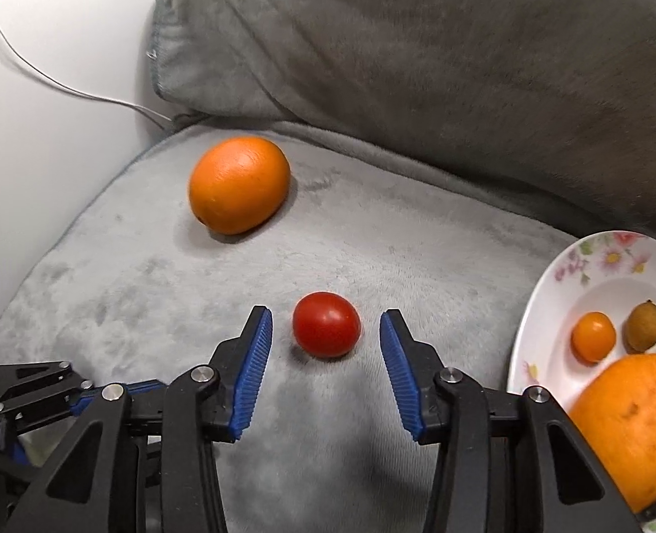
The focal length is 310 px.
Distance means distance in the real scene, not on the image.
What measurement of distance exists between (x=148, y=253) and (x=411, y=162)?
0.220m

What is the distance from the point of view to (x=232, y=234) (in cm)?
20.4

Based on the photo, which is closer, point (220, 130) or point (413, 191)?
point (413, 191)

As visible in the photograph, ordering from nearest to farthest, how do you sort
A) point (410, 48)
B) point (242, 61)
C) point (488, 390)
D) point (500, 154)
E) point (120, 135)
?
point (488, 390) < point (410, 48) < point (500, 154) < point (242, 61) < point (120, 135)

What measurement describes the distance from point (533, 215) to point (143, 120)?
43.0 centimetres

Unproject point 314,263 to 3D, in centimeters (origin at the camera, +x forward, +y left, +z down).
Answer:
(18.6, 0.8, -0.2)

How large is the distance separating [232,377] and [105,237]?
0.854 ft

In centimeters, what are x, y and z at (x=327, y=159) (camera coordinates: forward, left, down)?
(24.1, 0.1, -8.8)

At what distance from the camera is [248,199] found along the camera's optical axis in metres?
0.185

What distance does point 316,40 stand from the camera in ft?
0.554

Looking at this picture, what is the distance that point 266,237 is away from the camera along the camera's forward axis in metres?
0.206

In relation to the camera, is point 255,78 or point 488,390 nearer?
point 488,390

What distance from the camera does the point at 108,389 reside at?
0.063 m

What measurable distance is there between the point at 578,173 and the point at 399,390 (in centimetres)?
15.4

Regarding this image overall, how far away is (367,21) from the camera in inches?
5.37

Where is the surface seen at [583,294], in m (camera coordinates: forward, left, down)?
(0.120, -0.134, 0.019)

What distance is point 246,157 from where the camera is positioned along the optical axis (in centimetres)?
18.2

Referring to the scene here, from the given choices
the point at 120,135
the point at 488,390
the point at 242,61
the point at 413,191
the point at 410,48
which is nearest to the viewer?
the point at 488,390

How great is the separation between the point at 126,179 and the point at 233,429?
0.349 meters

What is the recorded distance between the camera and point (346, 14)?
0.140 m

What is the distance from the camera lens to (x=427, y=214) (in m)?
0.191

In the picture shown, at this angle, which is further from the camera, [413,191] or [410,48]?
[413,191]

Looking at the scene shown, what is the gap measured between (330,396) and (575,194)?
18.0 cm
